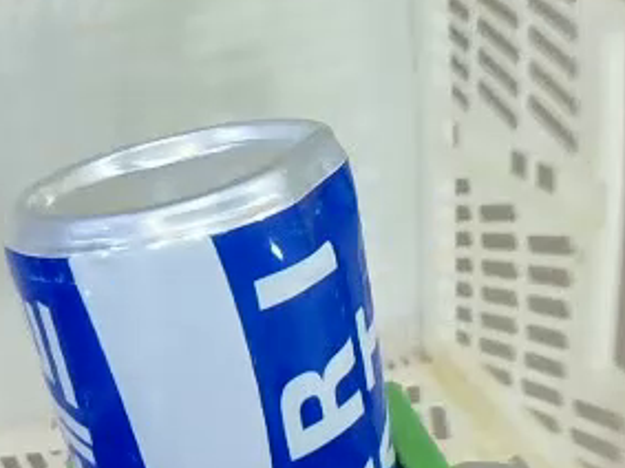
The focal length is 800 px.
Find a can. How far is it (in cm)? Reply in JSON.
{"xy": [188, 268], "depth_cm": 9.4}
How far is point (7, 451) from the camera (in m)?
0.34
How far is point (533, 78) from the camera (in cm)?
25.2
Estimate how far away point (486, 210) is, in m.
0.30
